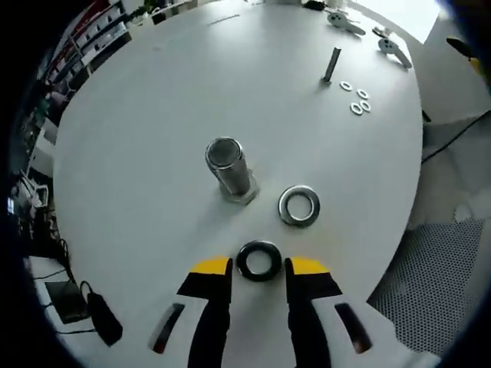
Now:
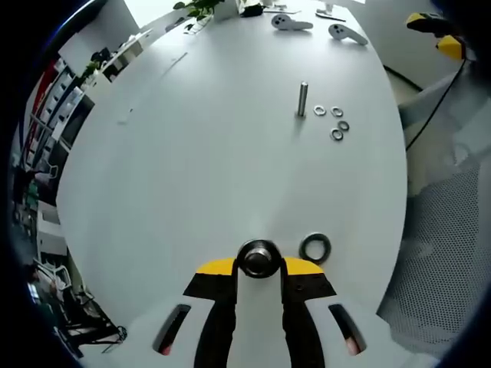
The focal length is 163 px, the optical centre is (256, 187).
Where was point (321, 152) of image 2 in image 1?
[335, 116]
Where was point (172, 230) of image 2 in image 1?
[152, 139]
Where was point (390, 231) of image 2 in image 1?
[390, 230]
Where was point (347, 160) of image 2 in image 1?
[361, 134]
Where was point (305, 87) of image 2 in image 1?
[338, 50]
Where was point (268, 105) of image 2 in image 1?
[297, 65]
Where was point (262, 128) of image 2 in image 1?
[284, 78]
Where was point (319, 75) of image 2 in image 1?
[356, 68]
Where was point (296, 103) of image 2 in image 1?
[325, 73]
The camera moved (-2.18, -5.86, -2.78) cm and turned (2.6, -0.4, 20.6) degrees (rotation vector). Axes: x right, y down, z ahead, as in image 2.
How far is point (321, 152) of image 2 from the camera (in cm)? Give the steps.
Same point in image 1: (335, 116)
Lens distortion: too large to triangulate
Depth ≈ 19.1 cm
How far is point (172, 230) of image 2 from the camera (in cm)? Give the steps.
Same point in image 1: (152, 139)
Lens distortion: too large to triangulate
Depth ≈ 18.6 cm
